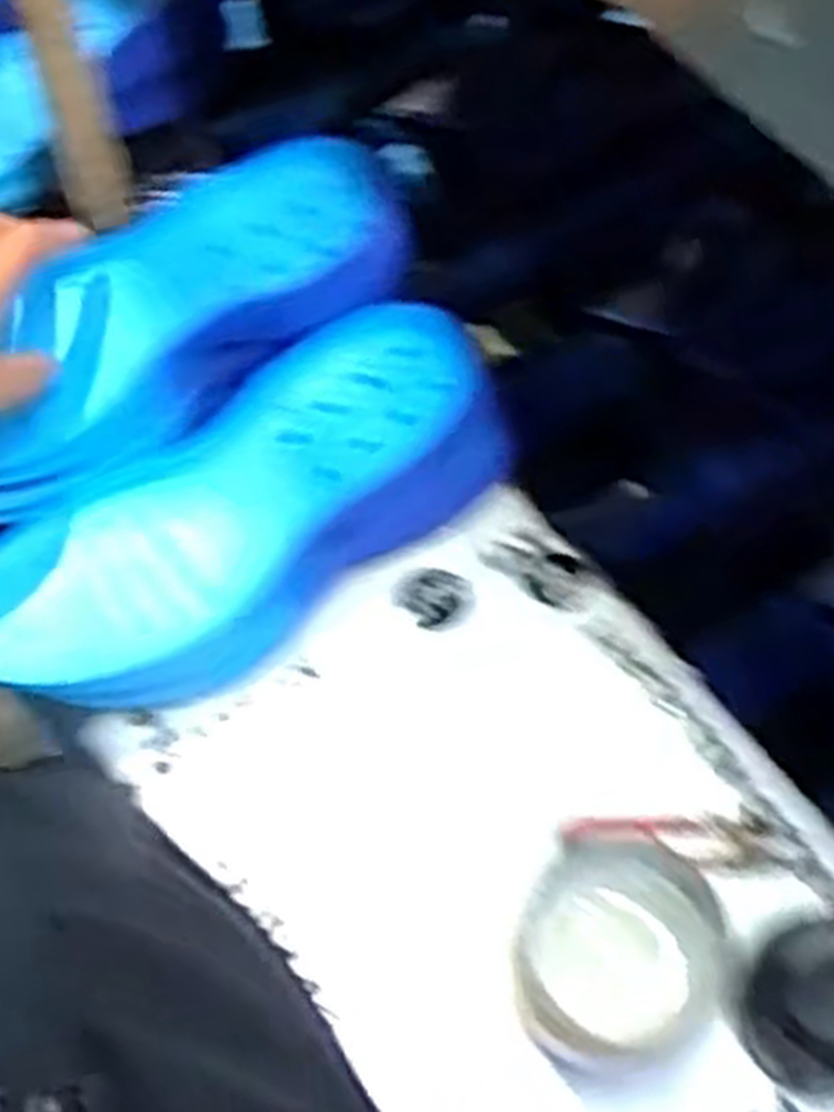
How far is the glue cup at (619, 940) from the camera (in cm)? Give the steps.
Edge pixels: (617, 837), (617, 1074)
Physical size ≈ 9.5 cm
Size in the image = 1074 − 837 = 237 px
Focal length ≈ 1310 px
Depth = focal length × physical size ÷ size in the image = 1310 × 9.5 ÷ 237 = 52.5 cm
